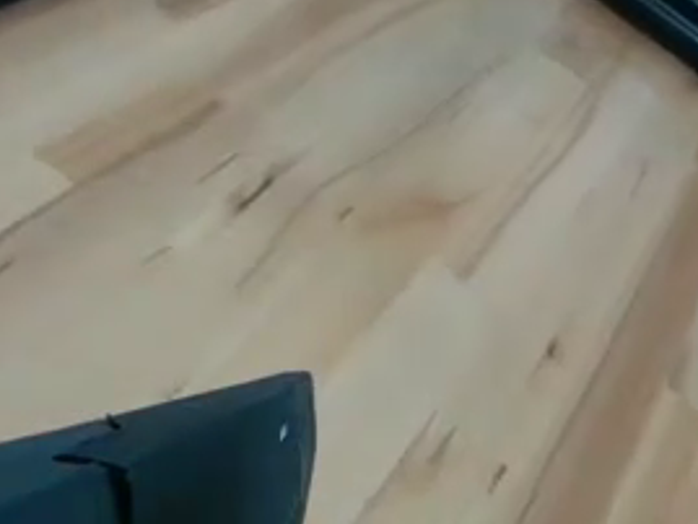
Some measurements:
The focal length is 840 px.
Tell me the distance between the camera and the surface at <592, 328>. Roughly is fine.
approximately 412 mm

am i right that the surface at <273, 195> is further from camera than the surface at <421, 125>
no

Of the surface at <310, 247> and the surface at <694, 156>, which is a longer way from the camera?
the surface at <694, 156>

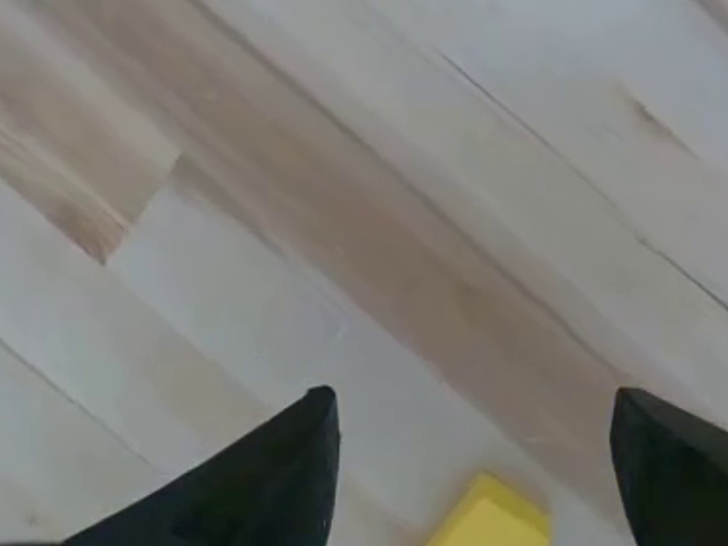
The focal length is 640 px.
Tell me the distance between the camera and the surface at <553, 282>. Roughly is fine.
approximately 166 mm

